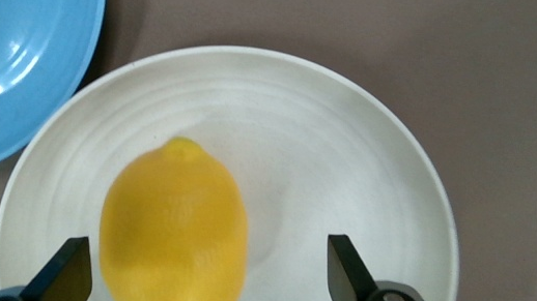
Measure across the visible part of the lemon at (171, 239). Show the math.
Actual span ≈ 6.6 cm
Opposite edges: (100, 239), (246, 239)
Span in pixels = 246 - 100 = 146 px
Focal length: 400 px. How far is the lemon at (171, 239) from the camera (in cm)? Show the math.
Depth = focal length × actual span / span in pixels = 400 × 6.6 / 146 = 18.1 cm
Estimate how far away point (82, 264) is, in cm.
14.1
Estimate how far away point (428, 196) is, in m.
0.188
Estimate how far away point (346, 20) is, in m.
0.207
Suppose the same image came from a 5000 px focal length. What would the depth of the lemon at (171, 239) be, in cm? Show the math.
Depth = focal length × actual span / span in pixels = 5000 × 6.6 / 146 = 226.0 cm
